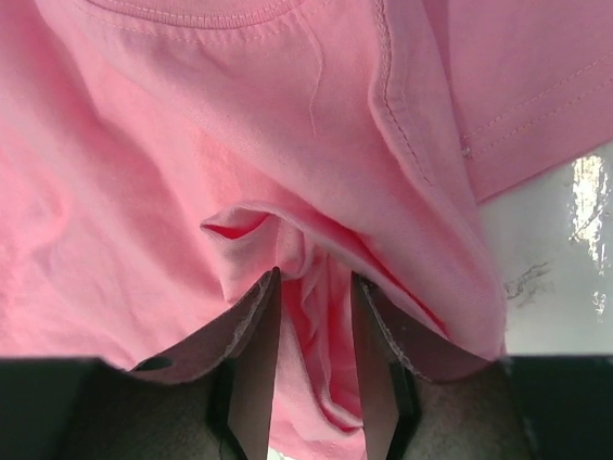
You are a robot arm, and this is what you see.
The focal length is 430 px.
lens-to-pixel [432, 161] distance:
13.2 centimetres.
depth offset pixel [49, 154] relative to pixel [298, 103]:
5.4 centimetres.
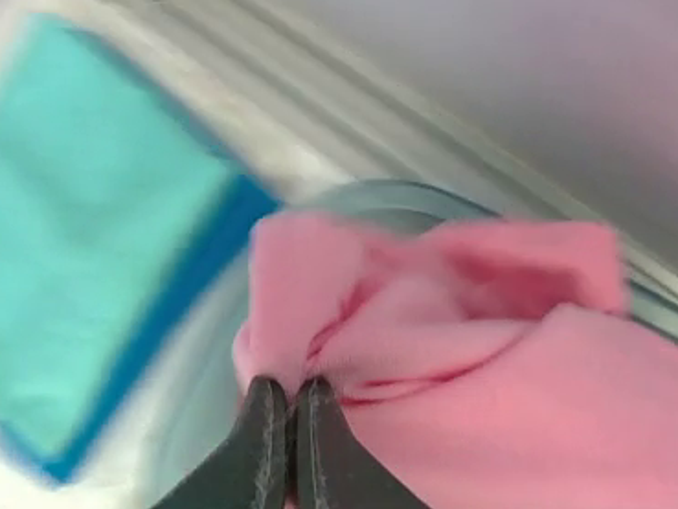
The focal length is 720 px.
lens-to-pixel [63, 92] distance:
46.7 centimetres.
